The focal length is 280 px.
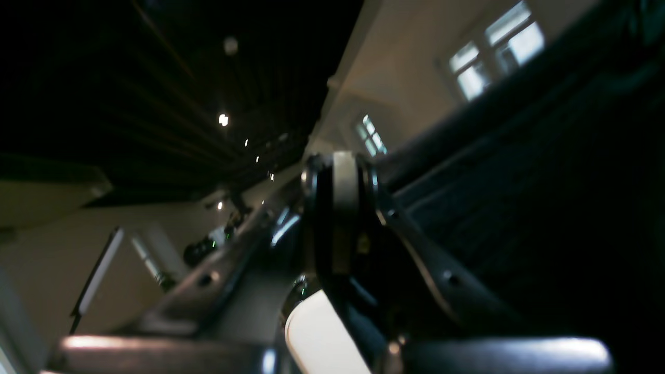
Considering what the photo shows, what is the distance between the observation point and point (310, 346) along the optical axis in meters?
0.571
